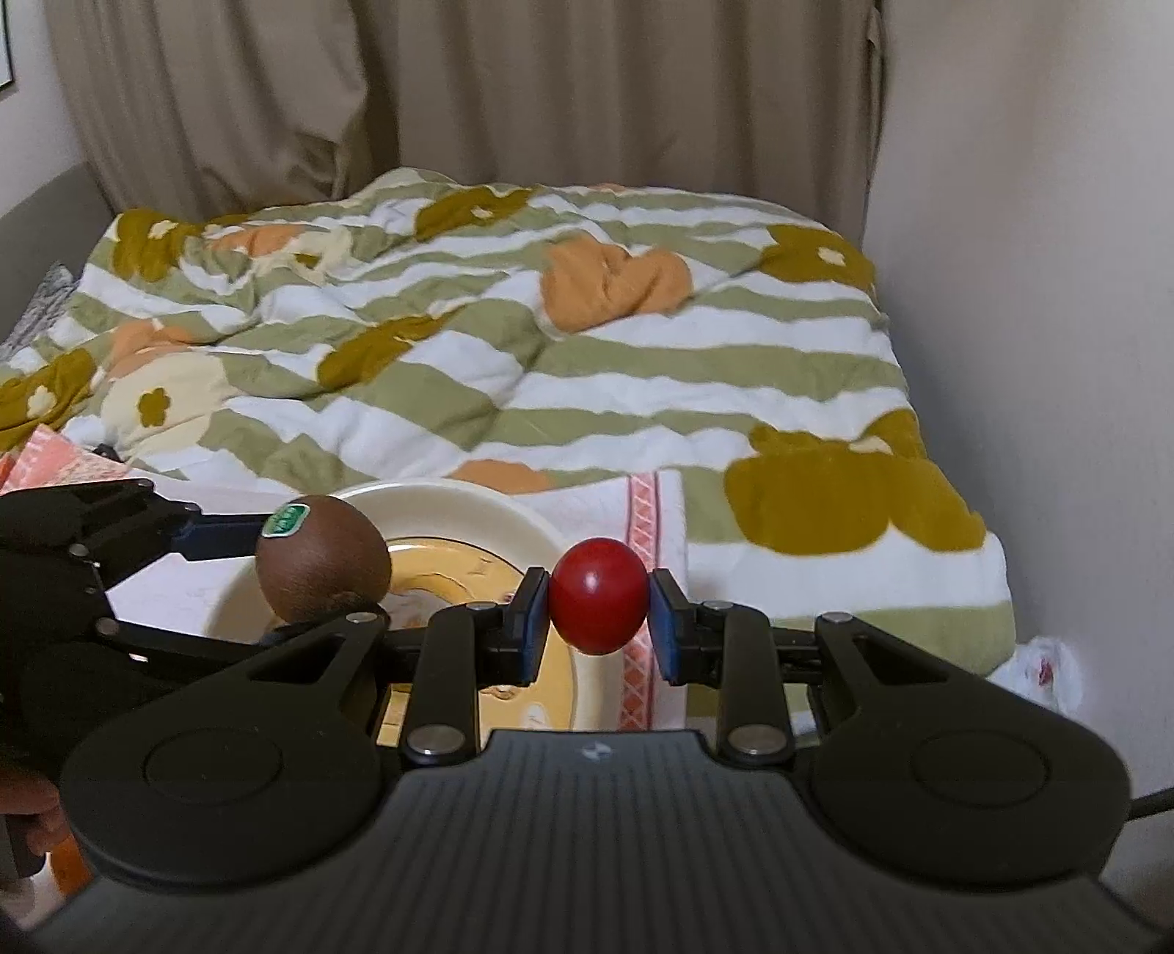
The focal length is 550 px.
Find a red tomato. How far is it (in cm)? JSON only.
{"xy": [596, 597], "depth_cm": 12.8}
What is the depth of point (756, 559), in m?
0.40
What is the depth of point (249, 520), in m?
0.19
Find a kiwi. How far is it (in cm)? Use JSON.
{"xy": [323, 558], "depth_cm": 17.0}
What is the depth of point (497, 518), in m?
0.26
